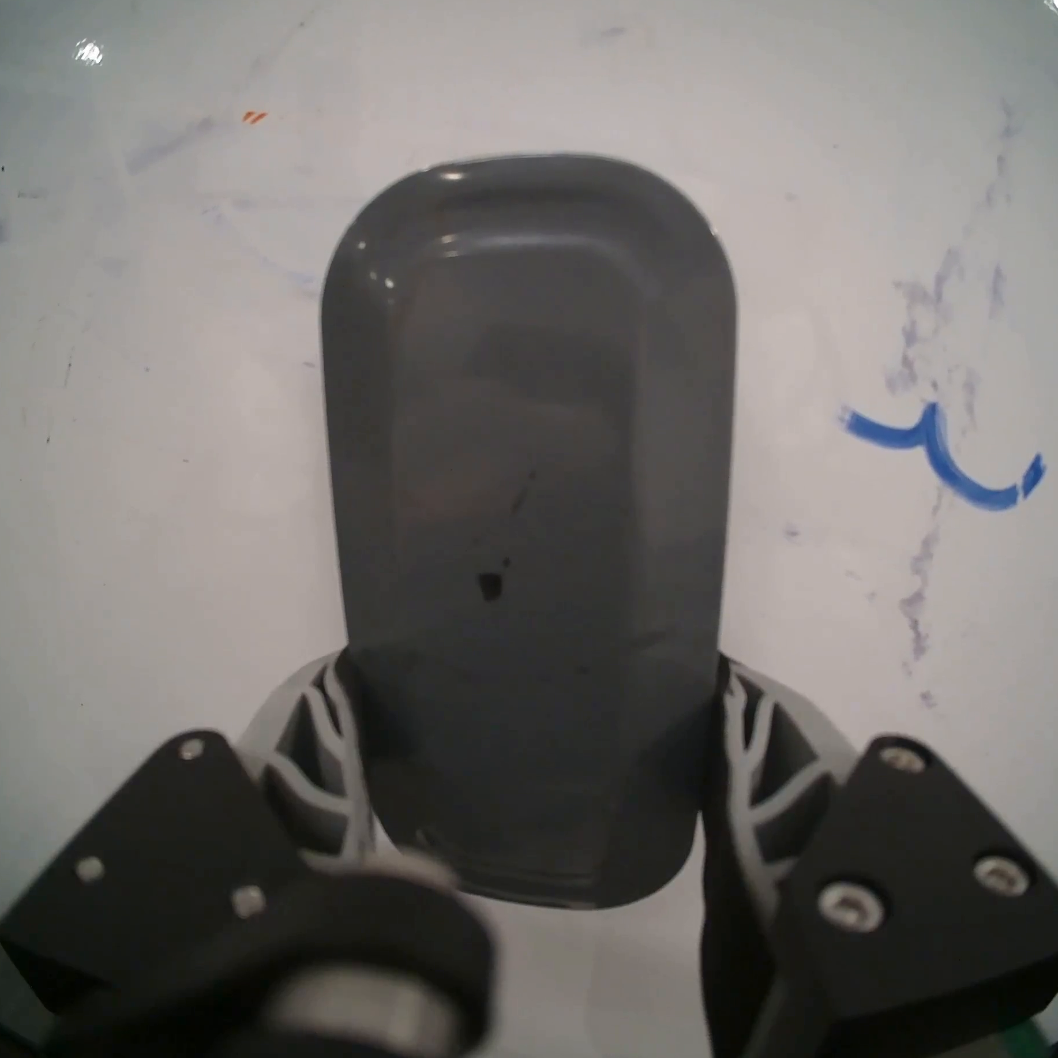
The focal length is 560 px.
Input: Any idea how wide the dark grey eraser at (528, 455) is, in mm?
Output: 60 millimeters
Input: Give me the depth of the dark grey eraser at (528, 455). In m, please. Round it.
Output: 0.08 meters
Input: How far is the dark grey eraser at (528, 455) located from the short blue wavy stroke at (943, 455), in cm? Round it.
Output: 7 centimeters
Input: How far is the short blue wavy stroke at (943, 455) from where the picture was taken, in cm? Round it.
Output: 9 centimeters
